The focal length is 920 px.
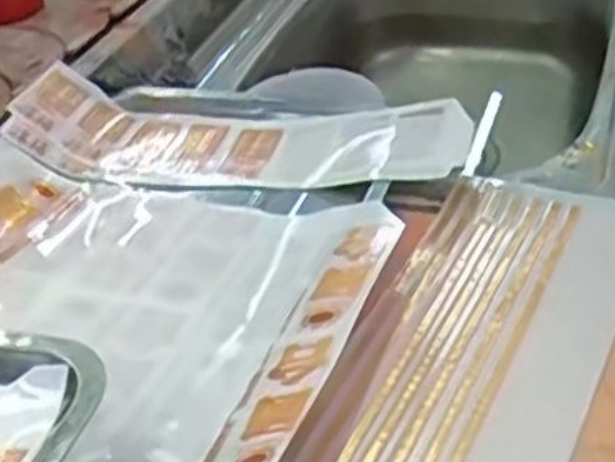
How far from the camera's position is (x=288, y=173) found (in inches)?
24.17

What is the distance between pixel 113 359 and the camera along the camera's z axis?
503mm

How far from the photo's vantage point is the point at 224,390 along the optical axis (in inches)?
18.38

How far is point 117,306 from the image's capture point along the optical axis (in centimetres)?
53.7

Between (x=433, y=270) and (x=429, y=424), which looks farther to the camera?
(x=433, y=270)

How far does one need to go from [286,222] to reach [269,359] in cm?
12.1

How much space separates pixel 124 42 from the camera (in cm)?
75.7

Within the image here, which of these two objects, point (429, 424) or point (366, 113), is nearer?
point (429, 424)

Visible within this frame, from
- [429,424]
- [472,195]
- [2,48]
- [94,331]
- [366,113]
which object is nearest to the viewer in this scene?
[429,424]

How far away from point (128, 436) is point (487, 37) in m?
0.622

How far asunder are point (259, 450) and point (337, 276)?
122 mm

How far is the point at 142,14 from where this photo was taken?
0.787 m

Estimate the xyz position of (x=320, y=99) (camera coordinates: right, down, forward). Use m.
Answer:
(0.010, -0.097, 0.675)

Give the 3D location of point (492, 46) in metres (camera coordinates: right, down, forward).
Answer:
(0.190, -0.190, 0.932)

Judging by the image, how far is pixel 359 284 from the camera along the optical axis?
0.485m

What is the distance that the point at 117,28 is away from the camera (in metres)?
0.775

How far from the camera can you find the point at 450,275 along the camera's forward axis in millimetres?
532

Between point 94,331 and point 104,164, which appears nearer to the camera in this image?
point 94,331

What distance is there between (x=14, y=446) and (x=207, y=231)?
21.5 centimetres

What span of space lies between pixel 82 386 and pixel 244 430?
0.077 meters

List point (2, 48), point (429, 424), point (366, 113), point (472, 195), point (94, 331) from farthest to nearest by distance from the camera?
point (2, 48)
point (366, 113)
point (472, 195)
point (94, 331)
point (429, 424)

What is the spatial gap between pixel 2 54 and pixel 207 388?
42.1 cm

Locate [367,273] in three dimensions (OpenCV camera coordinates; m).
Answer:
(0.032, 0.023, 0.493)
